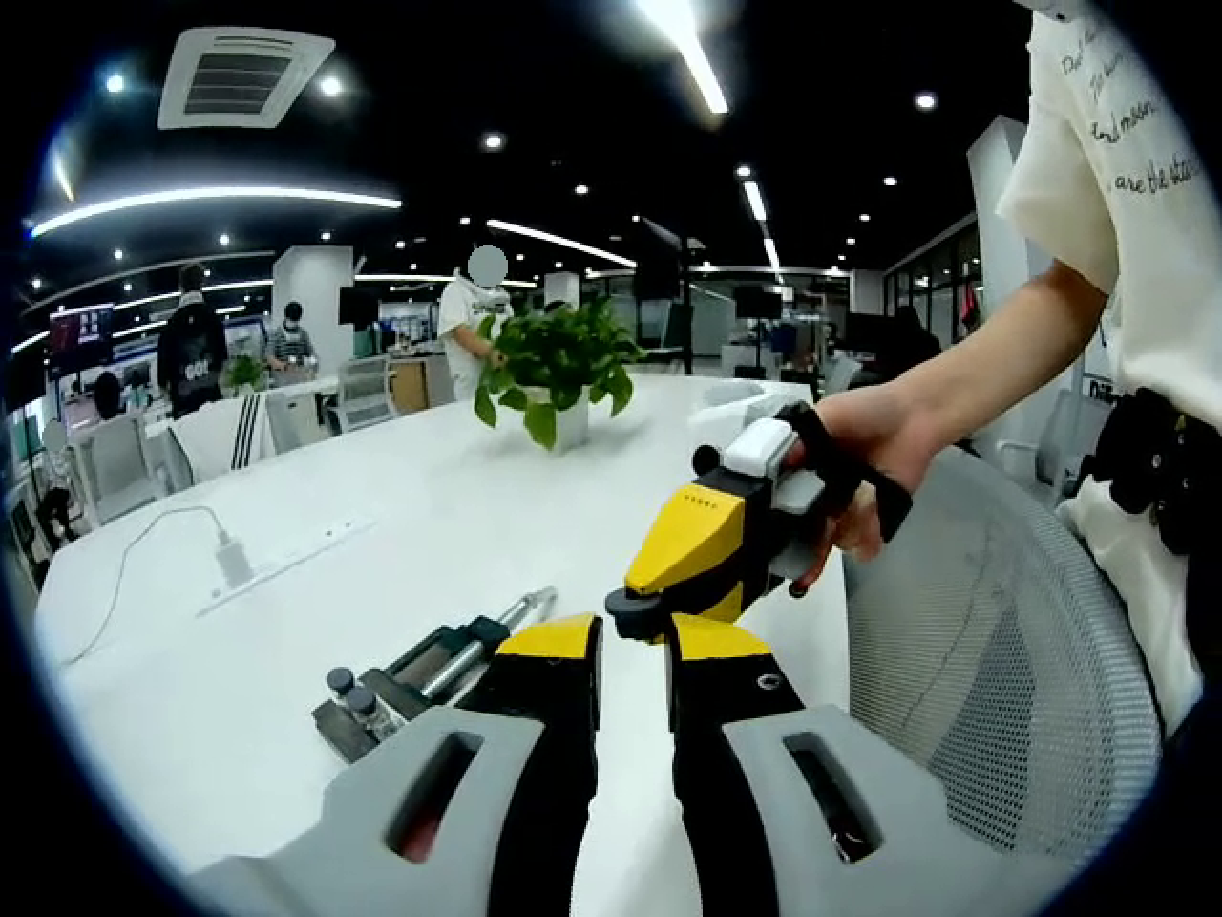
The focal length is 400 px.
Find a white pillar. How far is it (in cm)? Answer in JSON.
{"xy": [312, 272], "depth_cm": 392.5}
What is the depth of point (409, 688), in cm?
18.8
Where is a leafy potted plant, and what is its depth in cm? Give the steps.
Position in the image: (566, 352)
Endpoints: (538, 441), (584, 303)
Apparent size = sqrt((584 - 538)^2 + (441 - 303)^2) = 145 px
Actual size ≈ 28.4 cm
Distance from the camera = focal length * actual size / apparent size = 400 * 28.4 / 145 = 78.3 cm
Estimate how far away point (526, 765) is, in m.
0.04
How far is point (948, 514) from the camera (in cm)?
25.9
